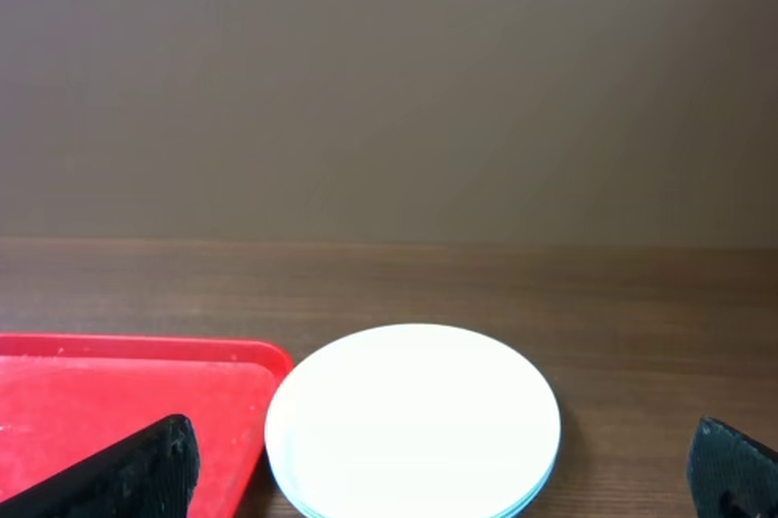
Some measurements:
Right now, the red tray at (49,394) is 15.9 inches from the gripper tips.
